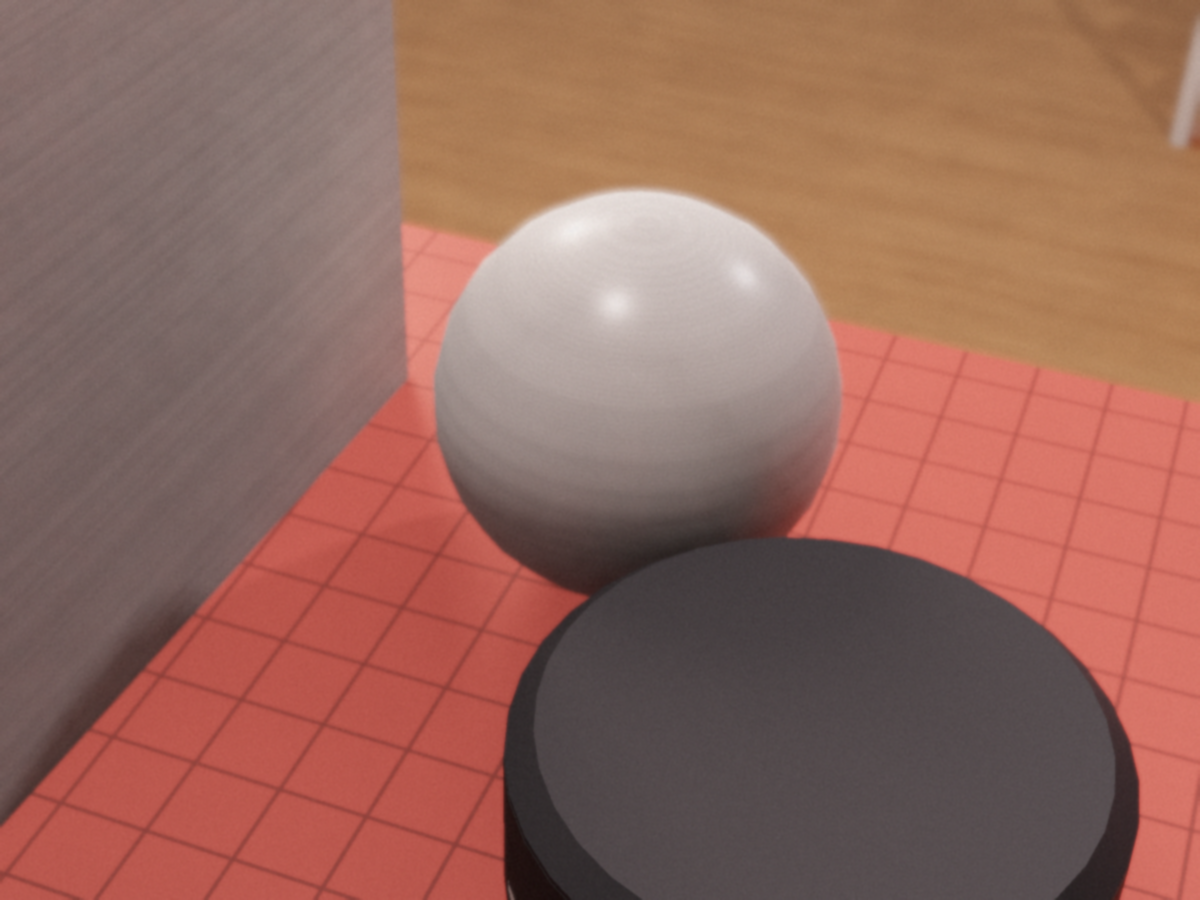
Along the camera's viewing axis, the ball is 28.6 cm out.
Measured across, the ball comes to 6.5 cm.
